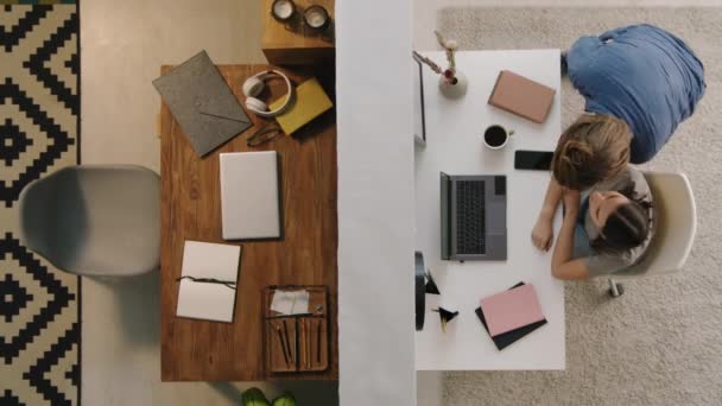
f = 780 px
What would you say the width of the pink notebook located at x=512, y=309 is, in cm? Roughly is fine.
15

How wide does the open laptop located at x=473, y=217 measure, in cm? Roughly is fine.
32

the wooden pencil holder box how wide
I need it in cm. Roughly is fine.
25

